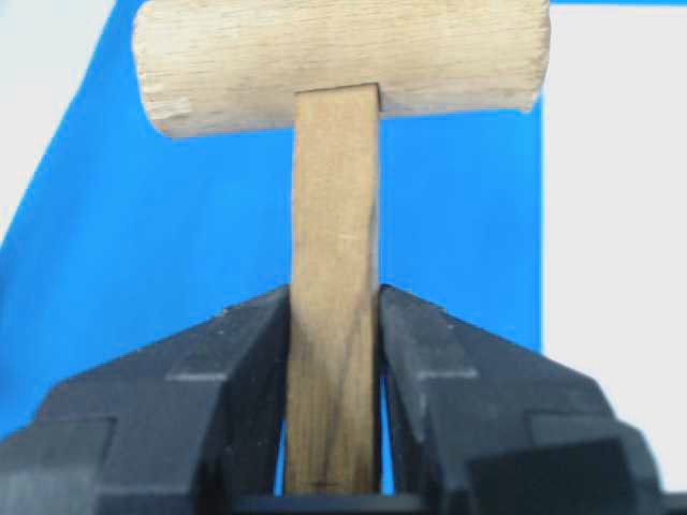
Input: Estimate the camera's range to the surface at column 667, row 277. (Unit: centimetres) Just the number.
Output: 32.3
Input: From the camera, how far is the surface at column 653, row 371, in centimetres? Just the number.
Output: 30.0
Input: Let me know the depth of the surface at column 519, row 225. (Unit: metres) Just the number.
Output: 0.349
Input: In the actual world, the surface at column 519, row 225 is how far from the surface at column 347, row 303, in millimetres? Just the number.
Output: 241
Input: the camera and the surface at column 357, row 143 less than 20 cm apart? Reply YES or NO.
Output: YES
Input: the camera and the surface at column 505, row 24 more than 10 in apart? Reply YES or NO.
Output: NO
